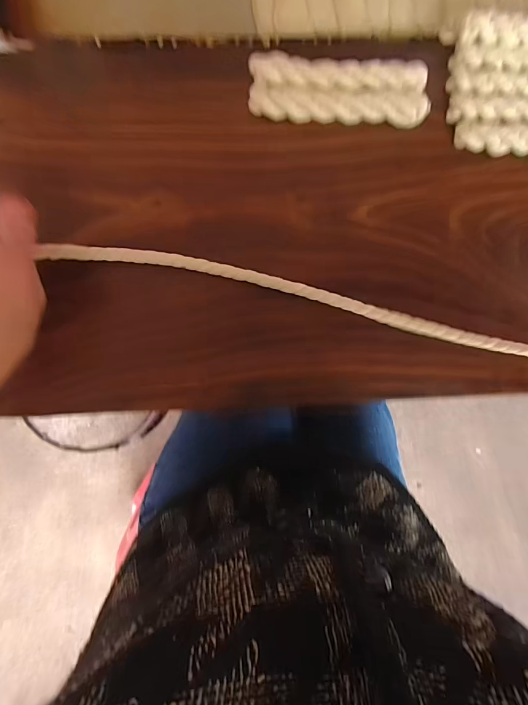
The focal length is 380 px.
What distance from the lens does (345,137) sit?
1.176 ft

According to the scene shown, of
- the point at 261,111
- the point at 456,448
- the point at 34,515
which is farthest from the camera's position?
the point at 456,448

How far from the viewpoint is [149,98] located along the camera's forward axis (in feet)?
1.162

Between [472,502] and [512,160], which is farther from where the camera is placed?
[472,502]

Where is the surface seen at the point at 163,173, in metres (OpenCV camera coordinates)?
(-0.092, -0.163, 0.347)

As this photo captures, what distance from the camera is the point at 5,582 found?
3.509 feet

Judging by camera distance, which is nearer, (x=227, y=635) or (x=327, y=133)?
(x=227, y=635)

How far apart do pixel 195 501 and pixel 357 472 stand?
18.6 cm

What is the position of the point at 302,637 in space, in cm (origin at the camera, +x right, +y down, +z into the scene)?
(1.6, 11.8, 15.8)

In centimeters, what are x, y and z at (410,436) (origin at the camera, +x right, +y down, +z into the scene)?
(45.7, 26.1, 118.8)

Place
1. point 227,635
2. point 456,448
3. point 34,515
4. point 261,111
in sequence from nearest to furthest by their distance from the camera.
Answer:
point 227,635
point 261,111
point 34,515
point 456,448

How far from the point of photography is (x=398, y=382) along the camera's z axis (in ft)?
1.147

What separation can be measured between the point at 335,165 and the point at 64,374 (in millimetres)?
309

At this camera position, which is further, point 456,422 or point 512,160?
point 456,422

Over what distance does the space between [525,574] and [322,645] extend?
4.586 feet

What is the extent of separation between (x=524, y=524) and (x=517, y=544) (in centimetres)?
6.7

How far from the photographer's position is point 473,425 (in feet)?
3.994

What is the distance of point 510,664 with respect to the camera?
5.93 inches

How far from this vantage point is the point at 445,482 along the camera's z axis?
1.182m

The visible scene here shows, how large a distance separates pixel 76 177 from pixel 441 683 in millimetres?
410

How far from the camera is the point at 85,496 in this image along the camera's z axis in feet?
3.566

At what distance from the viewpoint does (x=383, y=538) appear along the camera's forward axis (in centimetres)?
38.7

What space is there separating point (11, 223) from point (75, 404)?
0.152 m
